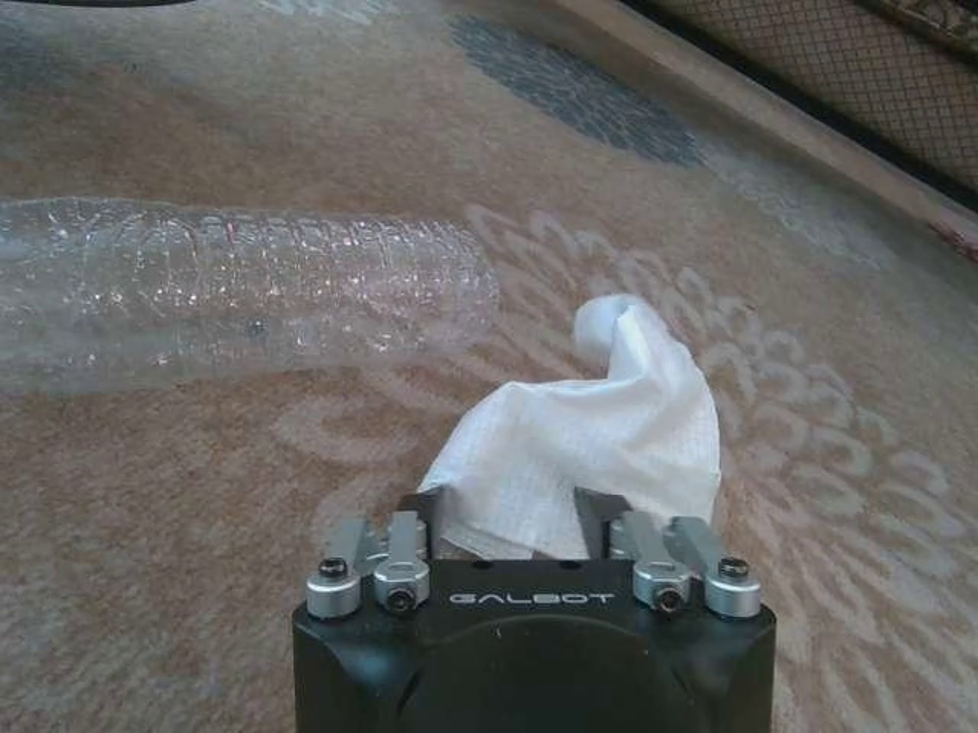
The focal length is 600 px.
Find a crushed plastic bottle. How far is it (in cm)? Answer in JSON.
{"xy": [127, 293], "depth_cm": 18.7}
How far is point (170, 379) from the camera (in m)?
0.207
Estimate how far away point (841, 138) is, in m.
1.567
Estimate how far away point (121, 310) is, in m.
0.188
